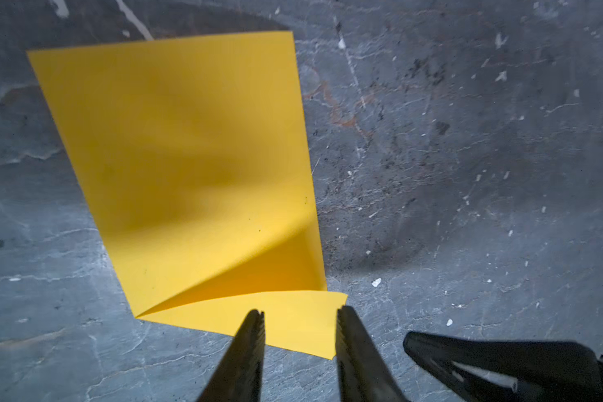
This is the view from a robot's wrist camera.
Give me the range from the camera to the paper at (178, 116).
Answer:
Approximately 11.8 cm.
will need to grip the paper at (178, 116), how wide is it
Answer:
About 10.3 cm, judging by the image.
